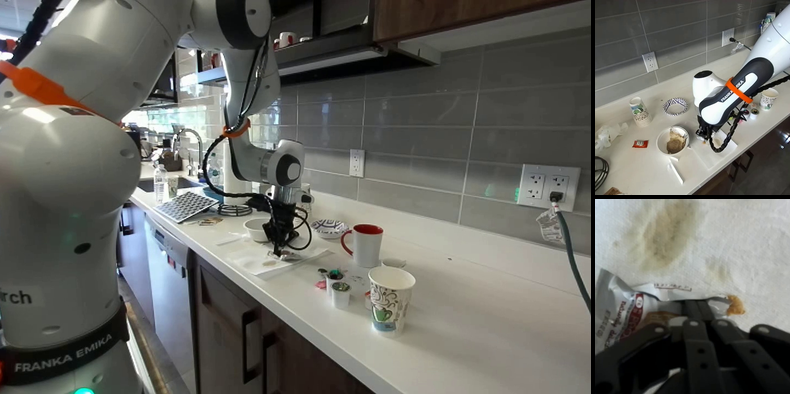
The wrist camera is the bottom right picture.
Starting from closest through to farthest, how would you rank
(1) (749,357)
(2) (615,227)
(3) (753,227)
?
(1) (749,357), (2) (615,227), (3) (753,227)

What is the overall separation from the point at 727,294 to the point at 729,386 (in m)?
0.090

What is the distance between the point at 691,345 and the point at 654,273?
2.64 inches

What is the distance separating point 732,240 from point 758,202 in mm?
28

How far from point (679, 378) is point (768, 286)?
0.114 meters

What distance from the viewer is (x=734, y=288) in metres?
0.175

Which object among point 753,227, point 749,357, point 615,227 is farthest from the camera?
point 753,227

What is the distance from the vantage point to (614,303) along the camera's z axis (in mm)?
149

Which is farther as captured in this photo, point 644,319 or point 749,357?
point 644,319

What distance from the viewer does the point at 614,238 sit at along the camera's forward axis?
0.476 feet

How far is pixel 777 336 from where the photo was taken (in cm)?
12.4

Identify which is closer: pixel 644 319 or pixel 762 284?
pixel 644 319

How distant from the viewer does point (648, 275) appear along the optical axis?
0.156 metres

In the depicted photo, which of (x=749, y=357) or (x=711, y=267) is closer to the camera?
(x=749, y=357)

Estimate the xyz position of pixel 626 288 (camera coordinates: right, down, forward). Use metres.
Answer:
(-0.041, -0.005, 0.151)

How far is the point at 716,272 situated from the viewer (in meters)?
0.168

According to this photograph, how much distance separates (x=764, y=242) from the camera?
171 millimetres

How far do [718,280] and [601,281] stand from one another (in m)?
0.077

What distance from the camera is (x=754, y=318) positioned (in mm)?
187

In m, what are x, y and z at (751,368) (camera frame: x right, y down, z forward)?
(0.020, 0.025, 0.094)

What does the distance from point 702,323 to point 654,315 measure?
38 mm

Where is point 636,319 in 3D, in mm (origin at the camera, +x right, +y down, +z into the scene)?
(-36, 15, 154)

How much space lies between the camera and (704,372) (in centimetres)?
8.7
